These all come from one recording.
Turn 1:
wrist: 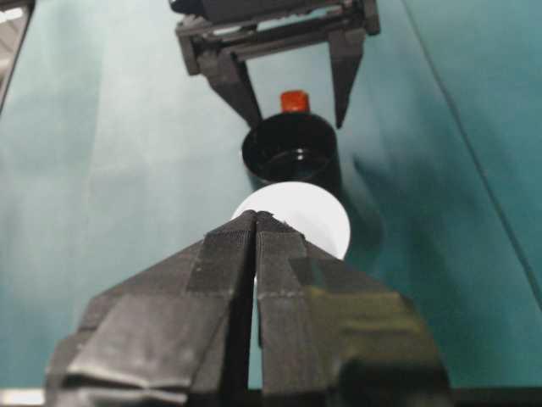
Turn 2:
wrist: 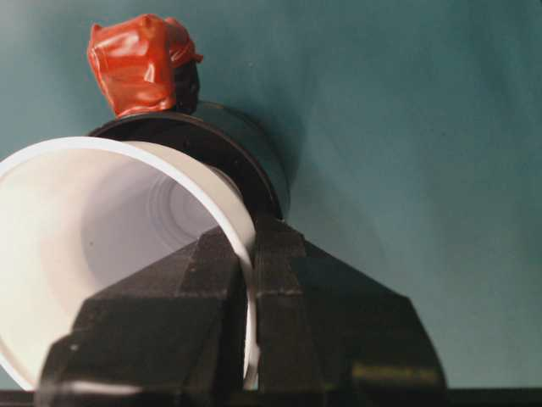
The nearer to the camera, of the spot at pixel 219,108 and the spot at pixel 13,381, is the spot at pixel 219,108.
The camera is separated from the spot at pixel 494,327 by 9.0 in.
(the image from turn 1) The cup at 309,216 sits 14.5 in from the camera.
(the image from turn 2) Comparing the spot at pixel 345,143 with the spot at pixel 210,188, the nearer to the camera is the spot at pixel 210,188.
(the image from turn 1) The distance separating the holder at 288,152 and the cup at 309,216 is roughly 3.4 in.
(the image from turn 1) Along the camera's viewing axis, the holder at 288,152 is 17.2 in out.
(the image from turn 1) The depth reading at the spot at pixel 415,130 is 18.0 in.
